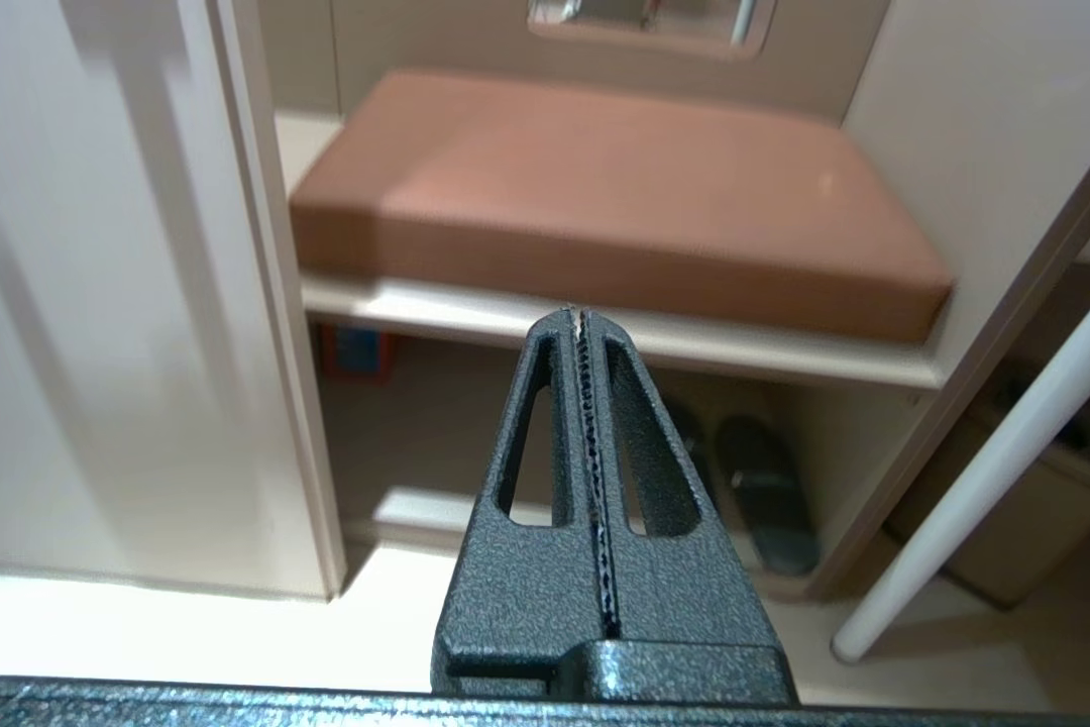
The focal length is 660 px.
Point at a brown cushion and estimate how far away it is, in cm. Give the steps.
Location: (602, 198)
Endpoints: (315, 164), (922, 236)
Size in the image = √((922 - 315)² + (236 - 164)²) = 611 px
Actual size ≈ 66.3 cm
Depth = focal length · actual size / size in the image = 660 · 66.3 / 611 = 71.6 cm
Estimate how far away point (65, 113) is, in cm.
46.4
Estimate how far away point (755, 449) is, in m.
0.99
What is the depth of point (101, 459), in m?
0.70
